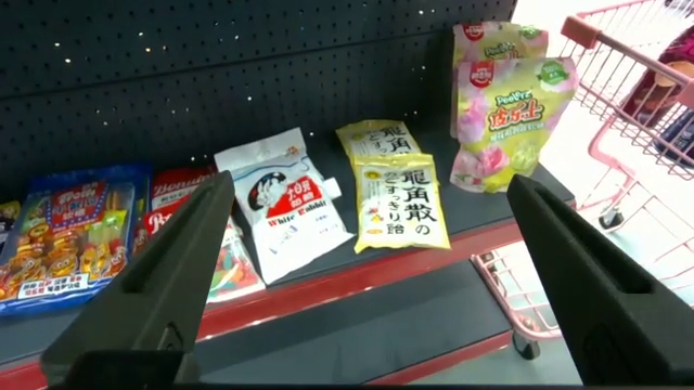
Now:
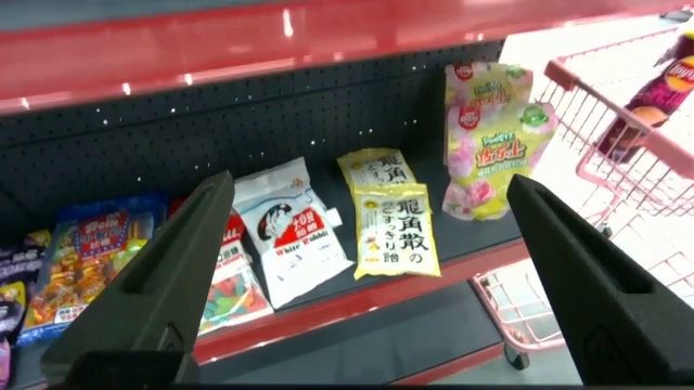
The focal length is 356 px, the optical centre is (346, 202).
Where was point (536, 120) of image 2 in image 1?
[555, 77]
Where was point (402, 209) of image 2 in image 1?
[407, 179]
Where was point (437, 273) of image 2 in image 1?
[446, 246]
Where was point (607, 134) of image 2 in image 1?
[632, 95]
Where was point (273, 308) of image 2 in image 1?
[265, 283]
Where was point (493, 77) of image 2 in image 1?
[505, 37]
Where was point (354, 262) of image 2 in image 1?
[354, 235]
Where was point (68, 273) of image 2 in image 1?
[37, 245]
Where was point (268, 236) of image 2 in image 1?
[260, 206]
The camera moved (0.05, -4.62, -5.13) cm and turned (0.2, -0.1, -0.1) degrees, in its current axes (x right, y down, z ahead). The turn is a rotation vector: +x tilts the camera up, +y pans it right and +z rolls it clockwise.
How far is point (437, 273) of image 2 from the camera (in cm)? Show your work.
Match in image 1: (446, 246)
Lens distortion: small
Without the rotation = (446, 246) rotated by (-0.2, 0.1, 0.1) degrees = (447, 247)
Shift in y = 247 − 273 = -26 px
Pixels from centre = 247 − 202 = 45 px
Depth = (focal length × move down − pixels from centre × move ahead) / shift = (356 × (-4.62) − 45 × (-5.13)) / (-26) = (-1644.72 − (-230.85)) / (-26) = -1413.87 / (-26) = 54.4 cm
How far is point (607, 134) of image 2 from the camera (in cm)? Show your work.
Match in image 1: (632, 95)
Lens distortion: small
Without the rotation = (632, 95) rotated by (-0.2, 0.1, 0.1) degrees = (633, 97)
Shift in y = 97 − 134 = -37 px
Pixels from centre = 97 − 202 = -105 px
Depth = (focal length × move down − pixels from centre × move ahead) / shift = (356 × (-4.62) − (-105) × (-5.13)) / (-37) = (-1644.72 − 538.65) / (-37) = -2183.37 / (-37) = 59.0 cm
